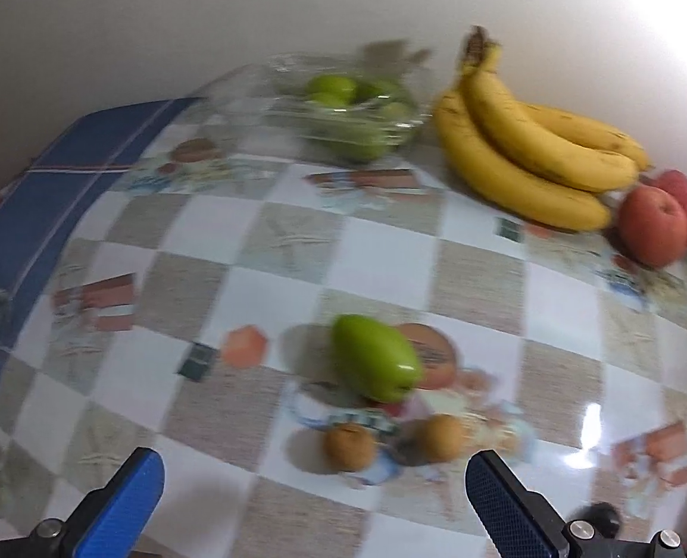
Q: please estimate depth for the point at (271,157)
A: Approx. 32.3 centimetres
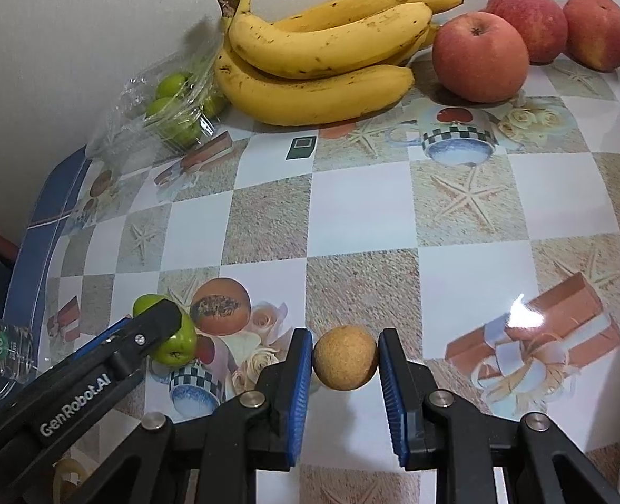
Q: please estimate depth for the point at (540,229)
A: Approx. 15.0 centimetres
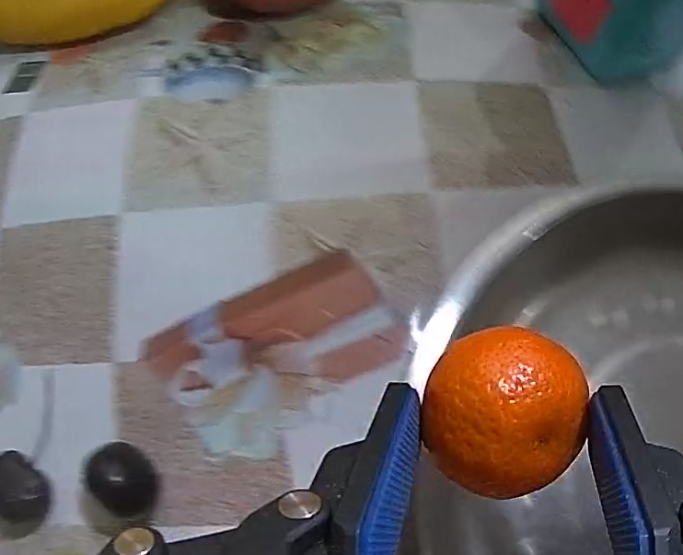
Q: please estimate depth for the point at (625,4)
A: Approx. 20.9 centimetres
